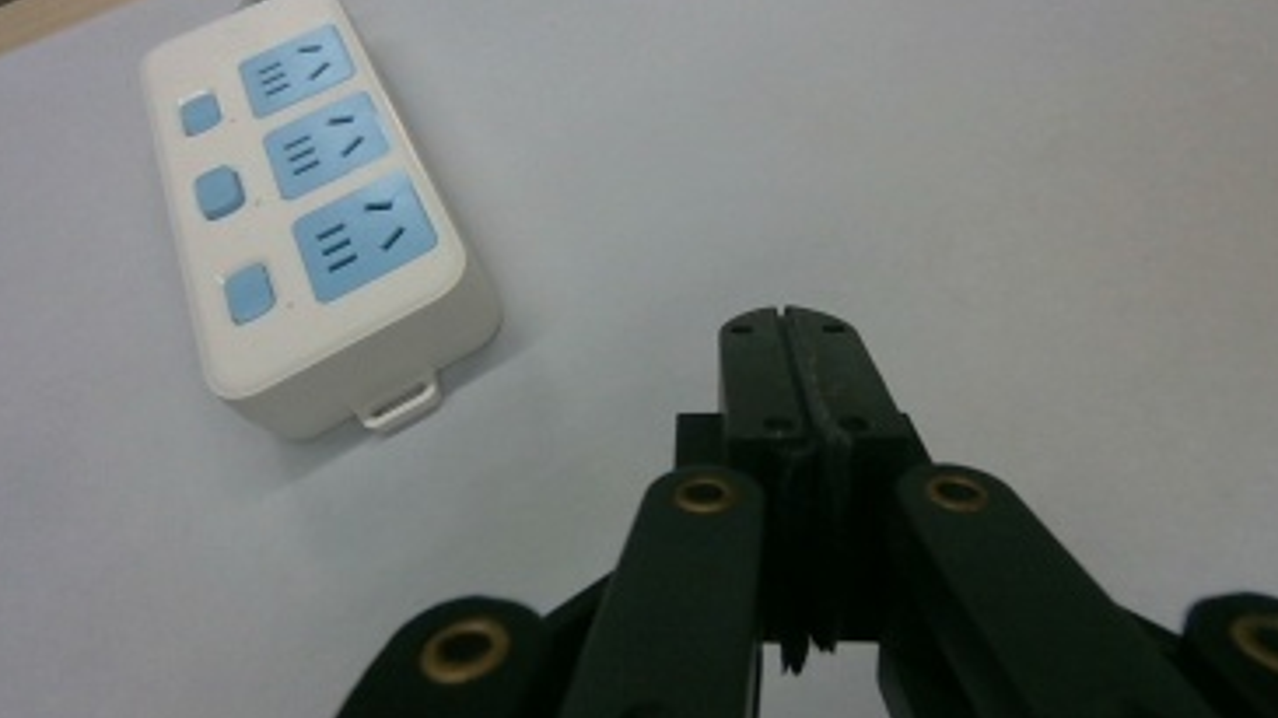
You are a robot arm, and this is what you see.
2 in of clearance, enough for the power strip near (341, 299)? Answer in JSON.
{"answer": false}
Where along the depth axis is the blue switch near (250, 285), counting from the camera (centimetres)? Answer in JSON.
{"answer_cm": 20.0}
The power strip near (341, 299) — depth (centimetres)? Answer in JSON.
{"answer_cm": 19.4}
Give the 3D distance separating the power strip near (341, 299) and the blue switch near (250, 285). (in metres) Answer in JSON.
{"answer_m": 0.029}
